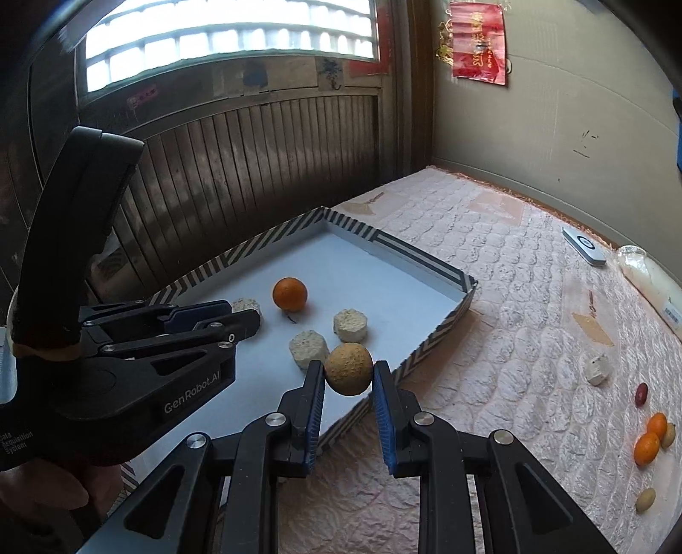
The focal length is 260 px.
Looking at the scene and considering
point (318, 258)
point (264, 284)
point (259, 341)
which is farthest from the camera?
point (318, 258)

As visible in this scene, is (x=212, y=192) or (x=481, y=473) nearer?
(x=481, y=473)

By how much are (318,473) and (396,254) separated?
22.5 centimetres

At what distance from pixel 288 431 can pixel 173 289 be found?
0.804ft

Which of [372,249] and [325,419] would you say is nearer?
[325,419]

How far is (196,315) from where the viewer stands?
0.154m

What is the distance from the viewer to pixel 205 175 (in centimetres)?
33.6

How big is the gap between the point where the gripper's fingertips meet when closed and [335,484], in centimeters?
8.3

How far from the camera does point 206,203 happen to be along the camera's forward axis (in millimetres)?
363

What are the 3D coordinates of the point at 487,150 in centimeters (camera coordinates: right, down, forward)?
(42.8, -44.9, 59.3)

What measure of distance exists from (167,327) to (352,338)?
142 millimetres

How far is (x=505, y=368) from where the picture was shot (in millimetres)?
192

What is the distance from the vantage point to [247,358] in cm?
21.5

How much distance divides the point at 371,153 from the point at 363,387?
65.6 centimetres

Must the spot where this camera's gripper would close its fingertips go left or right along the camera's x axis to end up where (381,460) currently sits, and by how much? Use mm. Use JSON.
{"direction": "right", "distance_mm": 25}

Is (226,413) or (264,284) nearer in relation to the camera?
(226,413)

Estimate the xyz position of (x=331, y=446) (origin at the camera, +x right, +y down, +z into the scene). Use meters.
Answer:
(-0.007, 0.099, 0.162)

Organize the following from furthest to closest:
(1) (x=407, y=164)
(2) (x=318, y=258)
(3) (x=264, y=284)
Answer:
1. (1) (x=407, y=164)
2. (2) (x=318, y=258)
3. (3) (x=264, y=284)

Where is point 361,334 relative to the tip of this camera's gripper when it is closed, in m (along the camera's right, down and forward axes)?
(0.015, -0.010, 0.089)

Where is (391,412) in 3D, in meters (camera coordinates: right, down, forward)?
(0.016, 0.037, 0.081)

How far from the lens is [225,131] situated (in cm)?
32.1

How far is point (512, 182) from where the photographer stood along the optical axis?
594 millimetres

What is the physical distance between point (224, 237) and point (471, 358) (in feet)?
1.372

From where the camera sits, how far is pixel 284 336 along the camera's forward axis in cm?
23.1

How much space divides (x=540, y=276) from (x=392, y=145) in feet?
1.834

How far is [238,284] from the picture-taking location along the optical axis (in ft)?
0.943

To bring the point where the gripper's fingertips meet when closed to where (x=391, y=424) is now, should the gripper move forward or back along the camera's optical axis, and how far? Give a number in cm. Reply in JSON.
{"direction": "back", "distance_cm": 5.3}
